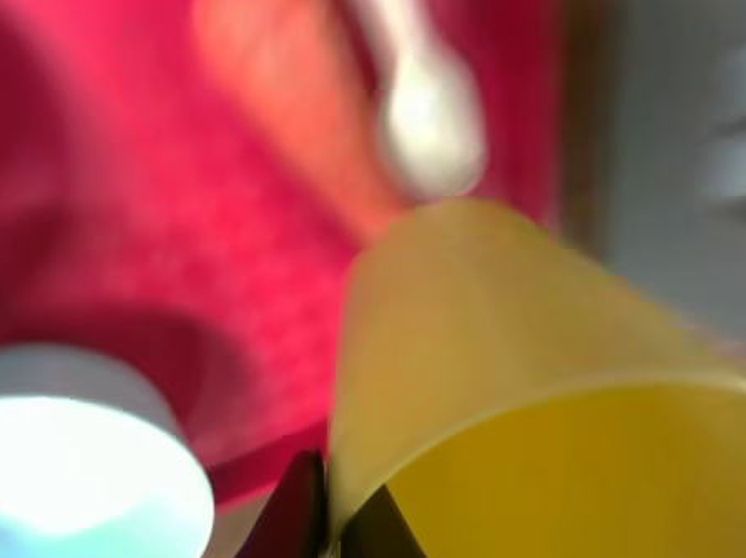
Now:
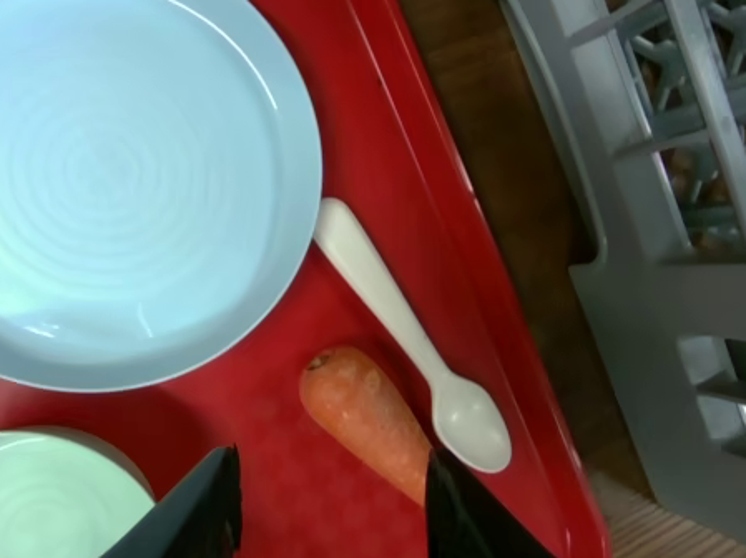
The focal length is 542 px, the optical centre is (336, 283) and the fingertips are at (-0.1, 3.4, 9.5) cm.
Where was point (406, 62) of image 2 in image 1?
out of view
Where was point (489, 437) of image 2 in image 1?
[449, 142]
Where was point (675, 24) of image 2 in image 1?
out of view
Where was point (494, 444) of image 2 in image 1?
[452, 151]
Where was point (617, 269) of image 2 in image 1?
out of view
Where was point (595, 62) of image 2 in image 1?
out of view
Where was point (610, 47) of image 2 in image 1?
out of view
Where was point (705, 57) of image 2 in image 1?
out of view
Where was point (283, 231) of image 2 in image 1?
out of view
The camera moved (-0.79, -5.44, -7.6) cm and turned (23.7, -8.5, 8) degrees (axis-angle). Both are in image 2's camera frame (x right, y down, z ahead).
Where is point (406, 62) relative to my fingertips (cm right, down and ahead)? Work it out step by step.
Same point in image 1: out of view, so can't triangulate
Depth ≈ 24.8 cm
Right of the camera = (x - centre x) × depth / focal length = (406 - 336) × 24.8 / 542 = 3.2 cm
Down from the camera = (y - centre y) × depth / focal length = (62 - 283) × 24.8 / 542 = -10.1 cm
Offset = (right, down, depth) - fingertips = (3.2, -10.1, 24.8) - (-0.1, 3.4, 9.5) = (3.3, -13.5, 15.3) cm
Between the fingers? no
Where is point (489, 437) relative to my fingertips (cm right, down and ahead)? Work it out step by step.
Same point in image 1: (449, 142)
Lens distortion: small
With the camera's turn undone = (449, 142) rotated by (-23.7, 8.5, -8) degrees = (527, 348)
Shift in y = 348 - 437 = -89 px
Pixels from centre = 348 - 283 = 65 px
Depth = (focal length × move down - pixels from centre × move ahead) / shift = (542 × (-5.44) - 65 × (-7.6)) / (-89) = (-2948.48 - (-494)) / (-89) = -2454.48 / (-89) = 27.6 cm
Right of the camera = (x - centre x) × depth / focal length = (489 - 336) × 27.6 / 542 = 7.8 cm
Down from the camera = (y - centre y) × depth / focal length = (437 - 283) × 27.6 / 542 = 7.8 cm
Offset = (right, down, depth) - fingertips = (7.8, 7.8, 27.6) - (-0.1, 3.4, 9.5) = (7.9, 4.4, 18.1) cm
Between the fingers? no
